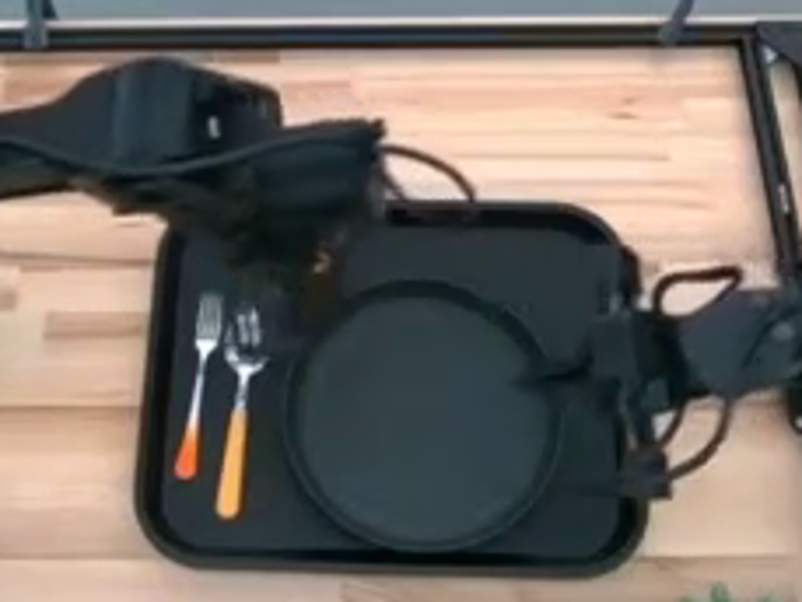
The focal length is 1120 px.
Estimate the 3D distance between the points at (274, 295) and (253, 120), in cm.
14.5
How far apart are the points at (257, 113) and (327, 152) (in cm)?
5.0
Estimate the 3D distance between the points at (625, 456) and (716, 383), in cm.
7.8
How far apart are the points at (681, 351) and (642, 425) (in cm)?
6.6
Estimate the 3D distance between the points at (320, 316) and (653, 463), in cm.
24.5
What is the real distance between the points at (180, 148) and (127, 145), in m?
0.026
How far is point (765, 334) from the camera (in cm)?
65.9
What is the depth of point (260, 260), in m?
0.732
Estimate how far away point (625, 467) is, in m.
0.750
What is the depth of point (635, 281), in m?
0.796
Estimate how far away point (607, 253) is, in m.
0.797
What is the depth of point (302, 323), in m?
0.710
